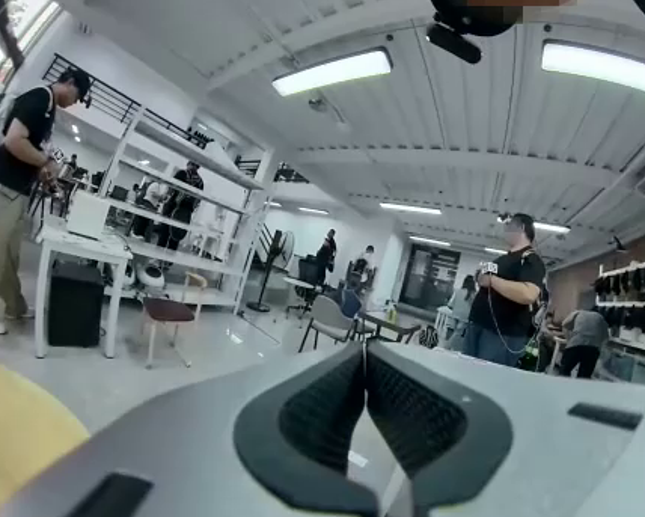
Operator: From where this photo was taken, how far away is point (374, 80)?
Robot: 70.7 inches.
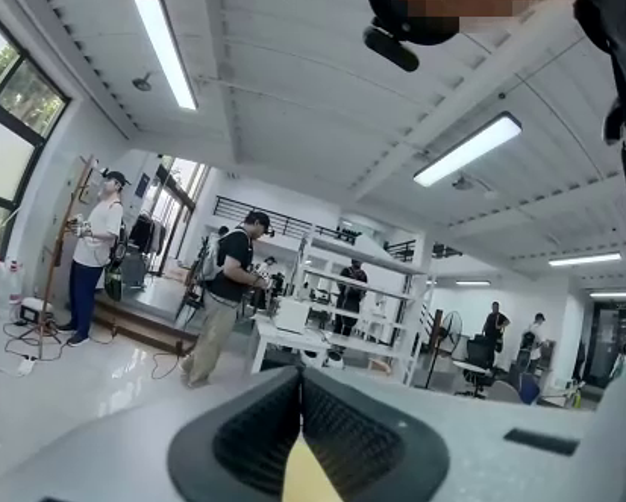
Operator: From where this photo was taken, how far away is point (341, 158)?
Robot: 113.7 inches.
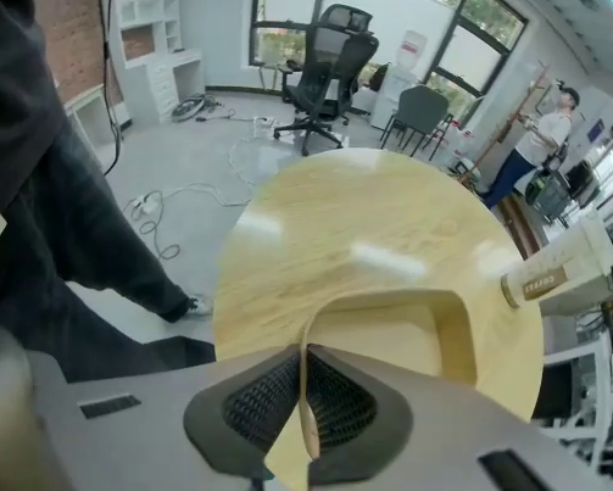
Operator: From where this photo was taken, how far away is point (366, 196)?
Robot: 10.0 inches.
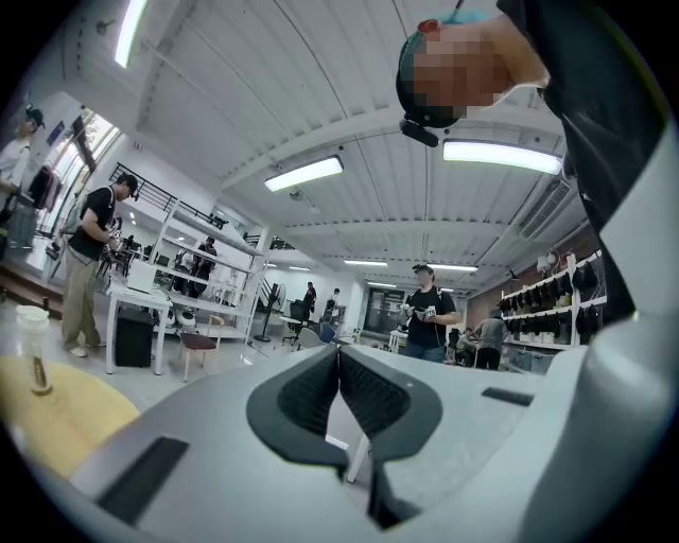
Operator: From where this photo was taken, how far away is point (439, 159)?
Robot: 58.3 inches.
